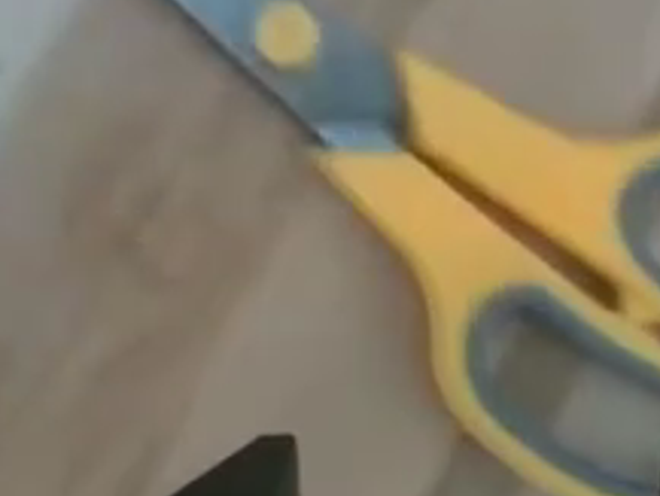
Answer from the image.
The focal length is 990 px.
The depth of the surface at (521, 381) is 17 cm.
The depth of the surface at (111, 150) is 16 cm.
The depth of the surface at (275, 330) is 16 cm.
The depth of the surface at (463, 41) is 17 cm.
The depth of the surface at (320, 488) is 16 cm.
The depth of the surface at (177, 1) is 16 cm.
